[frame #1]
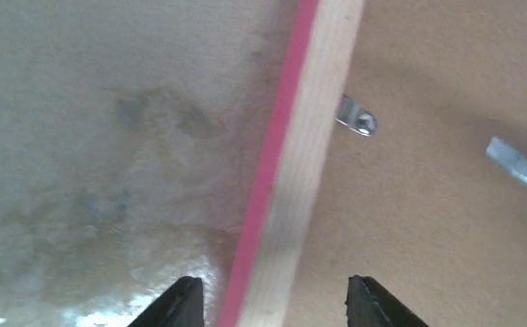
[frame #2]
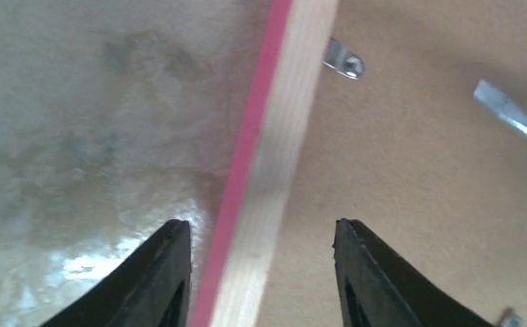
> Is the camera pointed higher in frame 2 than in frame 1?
no
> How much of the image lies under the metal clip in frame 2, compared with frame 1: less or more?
more
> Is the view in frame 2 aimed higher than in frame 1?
no
